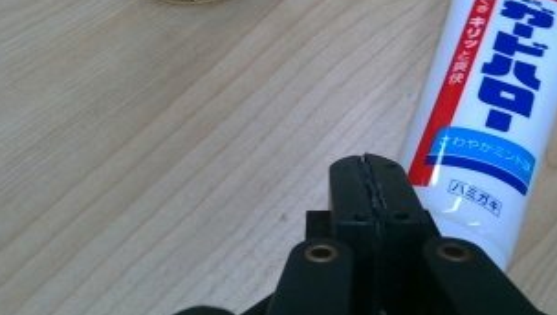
> Could you tell me how far apart the toothpaste tube at (482, 112) and the spot at pixel (158, 229) really are, in inches? Answer in JSON.
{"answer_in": 4.8}
> camera to the spot at pixel (158, 229) distance pls
Report lengths in inches. Answer in JSON.
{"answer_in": 5.7}
> How far away does the spot at pixel (182, 270) sit from the point where this was shot, in inches? Answer in JSON.
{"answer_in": 5.5}
> Is the spot at pixel (132, 240) farther from the camera than the spot at pixel (244, 65), or is it the other way around? Answer in JSON.
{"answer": "spot at pixel (244, 65)"}
> please estimate depth for the toothpaste tube at (482, 112)
Report lengths in inches. Answer in JSON.
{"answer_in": 5.1}
> How far is the spot at pixel (169, 97) beyond the spot at pixel (504, 68) as seen from the camera, in inches? Answer in JSON.
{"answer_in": 1.2}
> What is the depth value of the spot at pixel (295, 229), in inches? Answer in JSON.
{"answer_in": 5.5}
> Give an estimate of the distance between the spot at pixel (295, 229) and the spot at pixel (132, 240). Report lengths in inches. Answer in JSON.
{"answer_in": 2.3}
